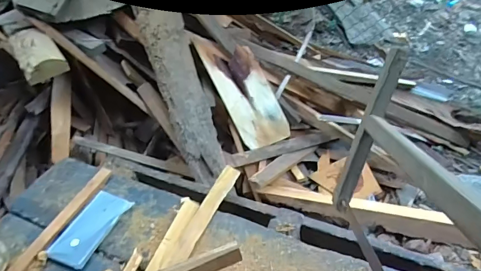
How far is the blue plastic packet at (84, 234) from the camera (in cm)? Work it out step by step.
Edges: (116, 195), (61, 263)
Actual span ≈ 18.3 cm
Span in the image = √((116 - 61)² + (263 - 195)²) = 87 px
Focal length ≈ 380 px
Depth = focal length × actual span / span in the image = 380 × 18.3 / 87 = 79.9 cm
